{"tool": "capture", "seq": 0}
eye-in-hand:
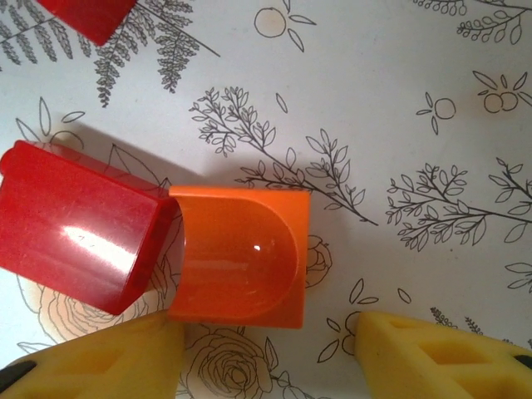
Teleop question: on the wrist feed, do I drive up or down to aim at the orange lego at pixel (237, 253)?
Should be up.
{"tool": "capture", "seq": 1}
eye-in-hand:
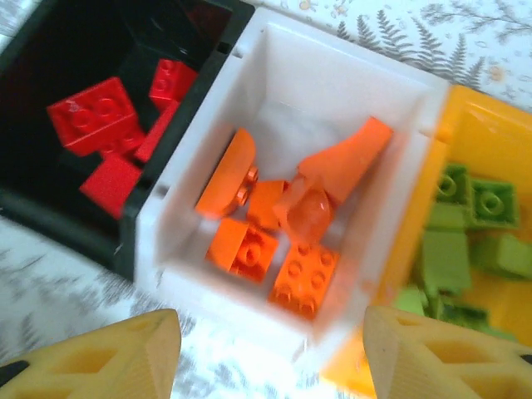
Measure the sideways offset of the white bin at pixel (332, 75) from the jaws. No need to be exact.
From here, 0.04 m to the right.
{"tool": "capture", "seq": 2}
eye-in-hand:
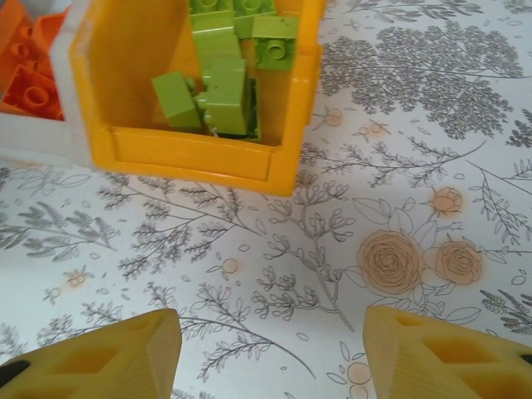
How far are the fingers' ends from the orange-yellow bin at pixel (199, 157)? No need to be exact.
approx 0.11 m
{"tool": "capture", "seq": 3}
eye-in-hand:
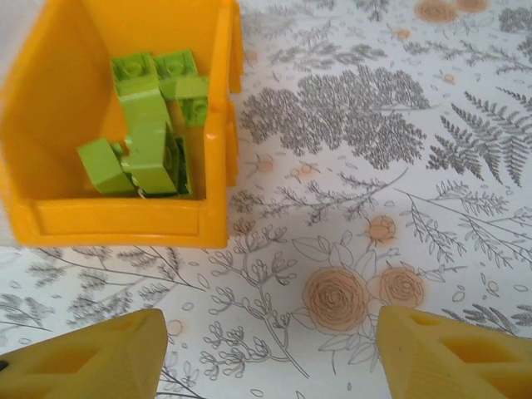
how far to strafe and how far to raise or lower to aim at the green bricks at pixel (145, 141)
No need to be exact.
Slide 0.07 m to the left and 0.02 m up.
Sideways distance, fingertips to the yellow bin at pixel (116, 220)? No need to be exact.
Should be 0.08 m to the left.
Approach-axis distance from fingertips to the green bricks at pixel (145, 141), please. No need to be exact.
Roughly 0.11 m ahead of the tips.
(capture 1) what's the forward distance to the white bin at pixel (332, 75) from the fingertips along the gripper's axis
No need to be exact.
That'd be 0.14 m.
